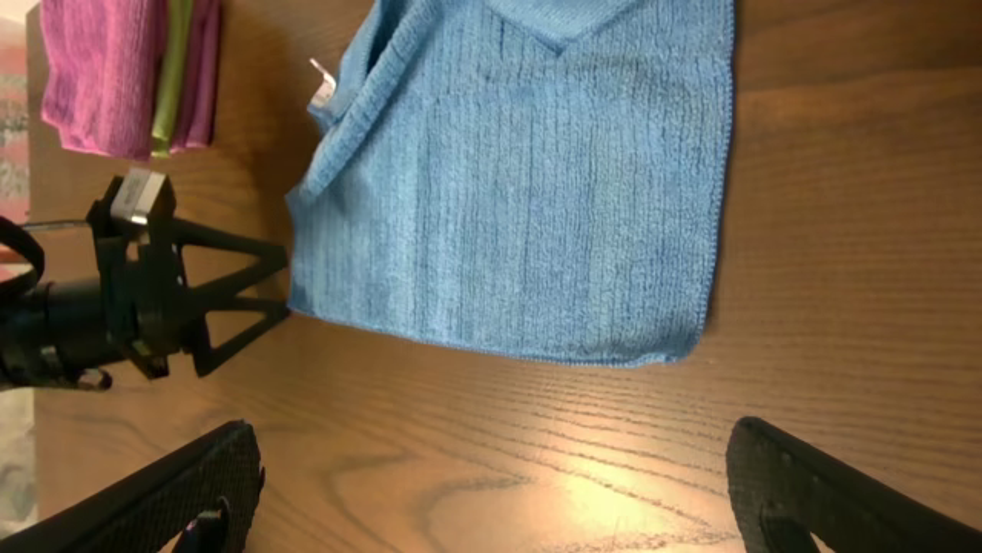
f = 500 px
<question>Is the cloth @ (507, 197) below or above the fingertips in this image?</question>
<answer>above</answer>
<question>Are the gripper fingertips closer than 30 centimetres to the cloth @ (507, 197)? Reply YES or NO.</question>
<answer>YES</answer>
